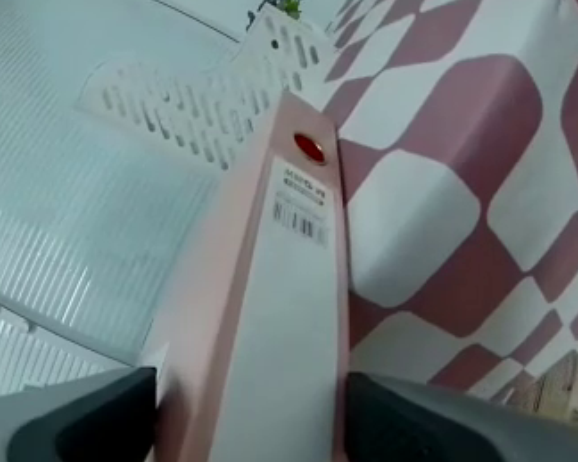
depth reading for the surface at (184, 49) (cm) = 76.2
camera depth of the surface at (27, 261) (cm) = 47.3
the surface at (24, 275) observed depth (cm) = 46.3
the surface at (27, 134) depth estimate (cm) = 50.0
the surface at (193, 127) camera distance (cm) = 36.2
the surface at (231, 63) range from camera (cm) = 34.8
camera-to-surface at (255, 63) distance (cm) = 35.5
